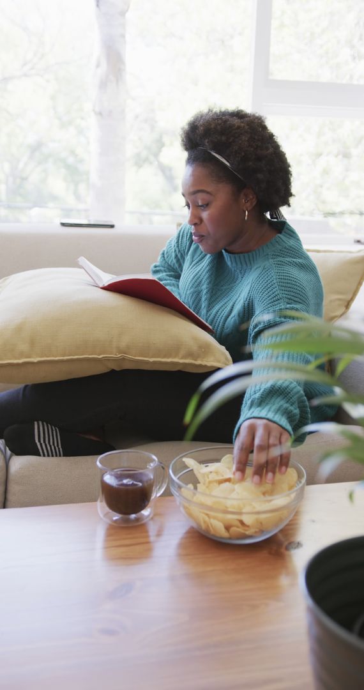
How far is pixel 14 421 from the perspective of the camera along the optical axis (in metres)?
1.46

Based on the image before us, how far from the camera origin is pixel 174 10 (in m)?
2.87

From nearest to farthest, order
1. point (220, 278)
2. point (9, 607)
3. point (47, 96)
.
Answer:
point (9, 607) < point (220, 278) < point (47, 96)

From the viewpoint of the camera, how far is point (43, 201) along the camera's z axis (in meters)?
2.99

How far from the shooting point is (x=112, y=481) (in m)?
0.99

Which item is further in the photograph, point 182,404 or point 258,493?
point 182,404

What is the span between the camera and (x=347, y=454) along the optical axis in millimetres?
433

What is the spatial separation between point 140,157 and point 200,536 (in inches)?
93.7

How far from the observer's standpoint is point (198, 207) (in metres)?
1.63

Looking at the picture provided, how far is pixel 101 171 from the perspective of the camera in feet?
9.46

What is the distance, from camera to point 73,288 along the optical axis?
1.51 meters

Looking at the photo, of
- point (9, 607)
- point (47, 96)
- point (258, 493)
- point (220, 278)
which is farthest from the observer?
point (47, 96)

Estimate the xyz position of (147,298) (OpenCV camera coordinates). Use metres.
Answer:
(-0.08, -0.11, 1.48)

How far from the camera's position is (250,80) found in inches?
116

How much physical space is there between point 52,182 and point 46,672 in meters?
2.59

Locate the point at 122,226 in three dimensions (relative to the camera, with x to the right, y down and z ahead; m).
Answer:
(-0.25, -0.50, 2.80)

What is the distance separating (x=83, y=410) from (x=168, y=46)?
207 centimetres

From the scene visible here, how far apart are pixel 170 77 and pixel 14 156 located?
0.78 metres

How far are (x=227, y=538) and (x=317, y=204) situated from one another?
8.17 feet

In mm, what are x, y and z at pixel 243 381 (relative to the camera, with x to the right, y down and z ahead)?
(44, 26, 469)

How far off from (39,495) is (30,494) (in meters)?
0.02

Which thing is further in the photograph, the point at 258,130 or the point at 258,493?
the point at 258,130

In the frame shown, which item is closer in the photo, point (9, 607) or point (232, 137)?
point (9, 607)
